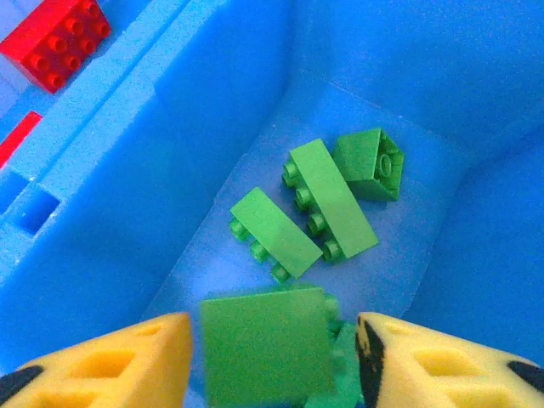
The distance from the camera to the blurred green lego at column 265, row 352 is 84mm.
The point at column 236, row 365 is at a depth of 83mm.
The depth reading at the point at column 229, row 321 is 86mm.
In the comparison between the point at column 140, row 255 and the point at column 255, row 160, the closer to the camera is the point at column 140, row 255.
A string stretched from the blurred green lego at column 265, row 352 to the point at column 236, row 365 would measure 8mm.
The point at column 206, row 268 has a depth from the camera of 190mm.
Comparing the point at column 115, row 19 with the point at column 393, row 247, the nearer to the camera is the point at column 393, row 247.
